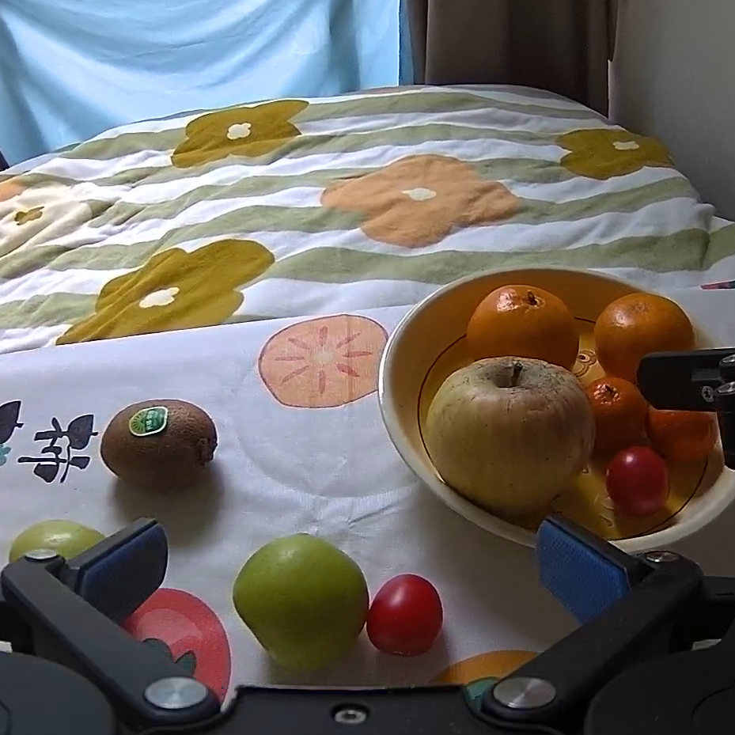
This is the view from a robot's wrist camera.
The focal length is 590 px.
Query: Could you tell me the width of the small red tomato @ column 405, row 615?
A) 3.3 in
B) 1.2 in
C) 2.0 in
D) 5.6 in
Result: B)
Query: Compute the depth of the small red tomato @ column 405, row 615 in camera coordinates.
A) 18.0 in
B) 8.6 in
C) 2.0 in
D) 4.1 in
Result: B)
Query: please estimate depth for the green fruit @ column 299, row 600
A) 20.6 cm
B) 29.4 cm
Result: A)
